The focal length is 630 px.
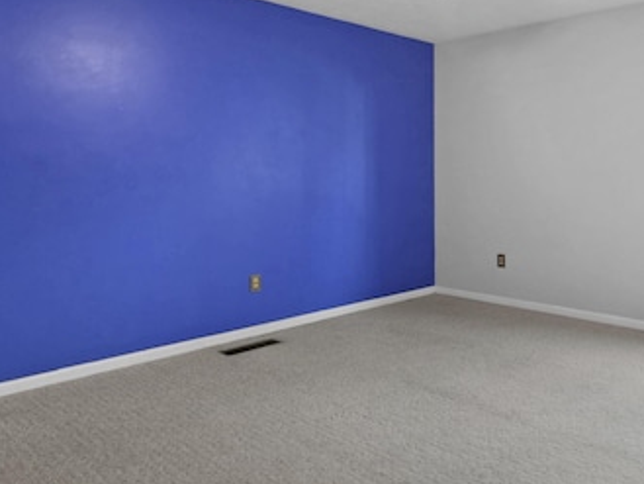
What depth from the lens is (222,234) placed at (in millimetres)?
4497

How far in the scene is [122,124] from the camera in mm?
4017

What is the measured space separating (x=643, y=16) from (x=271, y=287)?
3291 mm

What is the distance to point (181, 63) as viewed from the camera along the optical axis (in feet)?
13.8

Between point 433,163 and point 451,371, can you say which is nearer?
point 451,371

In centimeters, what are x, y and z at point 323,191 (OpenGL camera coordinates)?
(3, 40, -500)

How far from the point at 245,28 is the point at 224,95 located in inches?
19.8

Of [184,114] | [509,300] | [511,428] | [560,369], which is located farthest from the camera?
[509,300]

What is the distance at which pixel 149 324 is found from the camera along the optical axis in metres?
4.21

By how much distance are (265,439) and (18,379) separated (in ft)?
5.28

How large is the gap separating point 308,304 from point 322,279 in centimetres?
23

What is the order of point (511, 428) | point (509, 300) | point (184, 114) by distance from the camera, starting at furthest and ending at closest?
1. point (509, 300)
2. point (184, 114)
3. point (511, 428)

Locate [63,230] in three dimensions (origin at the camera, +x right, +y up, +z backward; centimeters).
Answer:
(-141, 7, -385)

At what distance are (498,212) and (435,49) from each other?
1.65m

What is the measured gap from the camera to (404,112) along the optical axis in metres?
5.50

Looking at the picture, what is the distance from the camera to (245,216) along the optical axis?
4.60 m

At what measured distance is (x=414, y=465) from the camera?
98.9 inches

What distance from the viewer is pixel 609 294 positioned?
14.6 feet

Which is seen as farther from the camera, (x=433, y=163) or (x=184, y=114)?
(x=433, y=163)

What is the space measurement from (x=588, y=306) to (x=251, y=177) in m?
2.70

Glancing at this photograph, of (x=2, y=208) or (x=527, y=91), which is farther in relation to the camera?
(x=527, y=91)

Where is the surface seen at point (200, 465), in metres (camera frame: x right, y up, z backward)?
(-0.46, -0.88, -2.67)

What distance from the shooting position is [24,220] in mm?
3718
